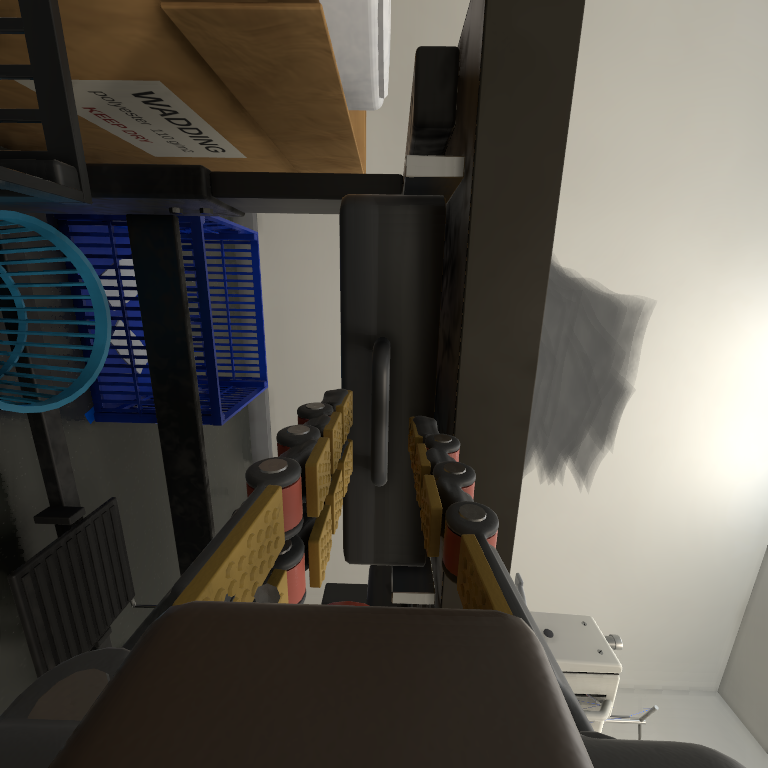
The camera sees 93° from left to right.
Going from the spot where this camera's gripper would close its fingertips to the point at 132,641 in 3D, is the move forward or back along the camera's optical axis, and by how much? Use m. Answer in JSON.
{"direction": "back", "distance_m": 0.109}

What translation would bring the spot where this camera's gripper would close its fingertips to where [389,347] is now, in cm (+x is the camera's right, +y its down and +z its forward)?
(0.5, -5.0, 3.8)

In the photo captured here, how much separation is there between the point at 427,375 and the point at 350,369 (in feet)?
0.157

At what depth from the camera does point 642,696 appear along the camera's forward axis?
7.101ft

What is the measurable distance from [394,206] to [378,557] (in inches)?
9.06

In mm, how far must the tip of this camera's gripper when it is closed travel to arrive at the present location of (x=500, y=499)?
85

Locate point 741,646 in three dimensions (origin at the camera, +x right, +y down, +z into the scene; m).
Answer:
(2.012, 1.477, 2.057)

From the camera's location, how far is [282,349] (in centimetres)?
171.3

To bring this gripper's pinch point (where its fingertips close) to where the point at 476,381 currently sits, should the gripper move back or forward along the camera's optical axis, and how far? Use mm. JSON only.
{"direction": "forward", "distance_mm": 21}

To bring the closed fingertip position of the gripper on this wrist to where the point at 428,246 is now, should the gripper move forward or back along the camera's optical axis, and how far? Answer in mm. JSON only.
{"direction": "forward", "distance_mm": 40}

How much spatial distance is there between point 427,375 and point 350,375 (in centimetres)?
4.8

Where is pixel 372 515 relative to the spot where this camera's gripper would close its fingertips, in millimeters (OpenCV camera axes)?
(-6, 61, 86)

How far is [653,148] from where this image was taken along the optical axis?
1467 mm

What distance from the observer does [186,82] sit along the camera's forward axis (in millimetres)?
419

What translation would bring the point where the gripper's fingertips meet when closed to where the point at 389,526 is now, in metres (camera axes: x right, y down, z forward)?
(0.006, 0.070, 0.088)

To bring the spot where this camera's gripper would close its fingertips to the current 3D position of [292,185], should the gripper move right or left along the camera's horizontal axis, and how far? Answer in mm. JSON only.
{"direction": "left", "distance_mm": 104}

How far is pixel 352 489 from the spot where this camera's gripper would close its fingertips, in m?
0.094

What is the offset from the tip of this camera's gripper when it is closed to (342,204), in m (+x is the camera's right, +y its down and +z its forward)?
(-0.021, -0.130, 0.038)

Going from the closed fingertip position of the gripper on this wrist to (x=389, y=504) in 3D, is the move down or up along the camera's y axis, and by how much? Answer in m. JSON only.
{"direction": "down", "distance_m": 0.053}

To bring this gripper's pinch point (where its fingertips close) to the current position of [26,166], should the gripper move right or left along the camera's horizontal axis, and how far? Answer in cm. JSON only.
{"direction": "left", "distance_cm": 24.3}
